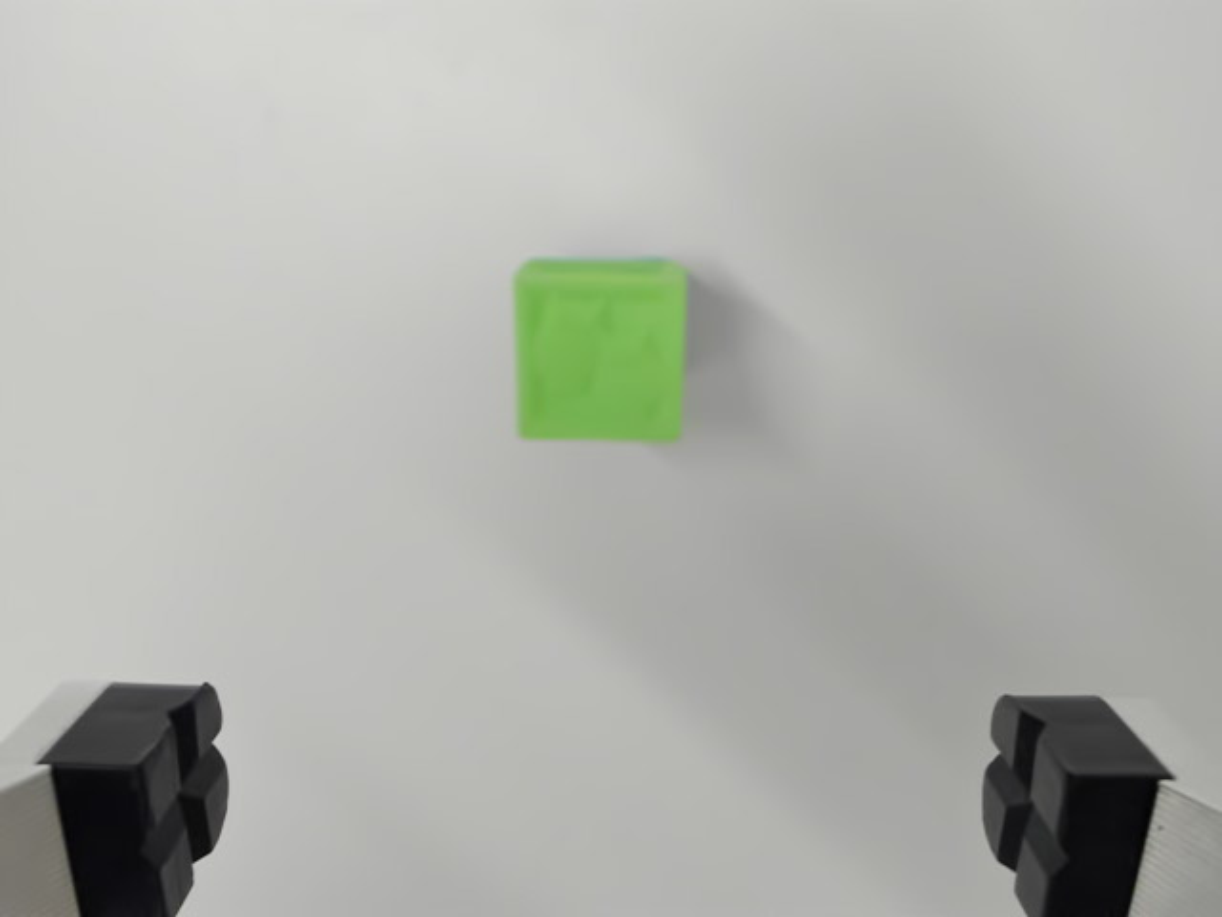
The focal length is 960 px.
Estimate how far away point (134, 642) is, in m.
0.45
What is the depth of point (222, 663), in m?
0.45
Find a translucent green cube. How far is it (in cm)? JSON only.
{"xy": [600, 323], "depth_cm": 30.7}
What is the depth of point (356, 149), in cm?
39.1
